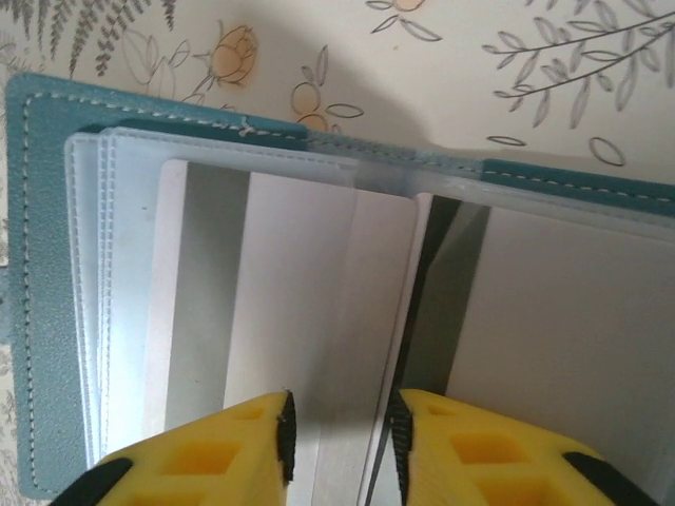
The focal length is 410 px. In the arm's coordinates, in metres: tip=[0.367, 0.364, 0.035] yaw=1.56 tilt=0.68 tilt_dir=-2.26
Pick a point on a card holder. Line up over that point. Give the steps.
Card holder: at (42, 264)
Spot straight below the gripper: (345, 409)
Offset right in the image ≈ -0.057 m
Offset up in the image ≈ 0.033 m
Image right, in the arm's axes = (cos(yaw), sin(yaw)) = (cos(1.56), sin(1.56)) = (0.011, 1.000)
Image up, in the arm's axes = (-sin(yaw), cos(yaw)) = (-1.000, 0.011)
Move = offset right · image right + offset up · image up = -0.057 · (0.011, 1.000) + 0.033 · (-1.000, 0.011) = (-0.034, -0.057) m
New position = tip + move = (0.367, 0.364) + (-0.034, -0.057) = (0.333, 0.307) m
Length of the move = √((-0.034)² + (-0.057)²) = 0.066 m
Already lined up (within 0.02 m)? 0.066 ≥ 0.02, so no
